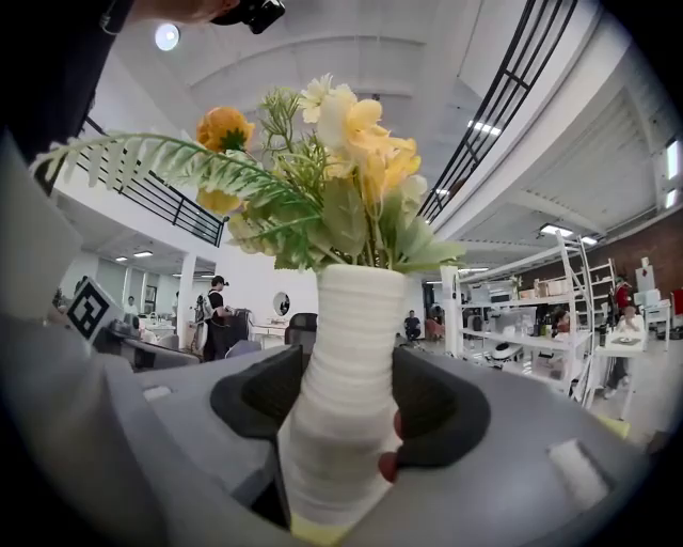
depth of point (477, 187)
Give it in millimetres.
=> 1639 millimetres
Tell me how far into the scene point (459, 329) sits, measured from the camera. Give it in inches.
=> 93.8 inches
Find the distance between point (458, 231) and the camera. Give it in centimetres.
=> 231.6 centimetres
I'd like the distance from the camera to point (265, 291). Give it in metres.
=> 3.668 metres
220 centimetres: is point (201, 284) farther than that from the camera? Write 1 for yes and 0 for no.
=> 1
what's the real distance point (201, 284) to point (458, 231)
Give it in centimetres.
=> 847.0 centimetres
